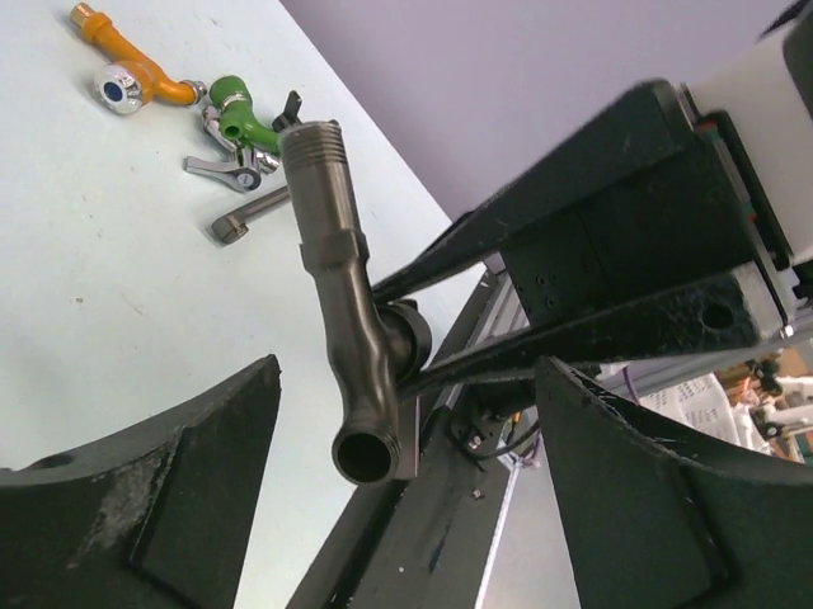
Sideways, where's the dark bent metal pipe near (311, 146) compared to the fingertips? I need it in centimeters. Tell me briefly.
=> 2.8 centimeters left or so.
Tell me how far the end effector's fingertips are from the green tap. I need it in centimeters. Tell me briefly.
=> Around 44.6 centimeters to the green tap.
how far is the dark bent metal pipe in front of gripper along the direction its pointing
I need it in centimeters. Tell me briefly.
=> 5.0 centimeters forward.
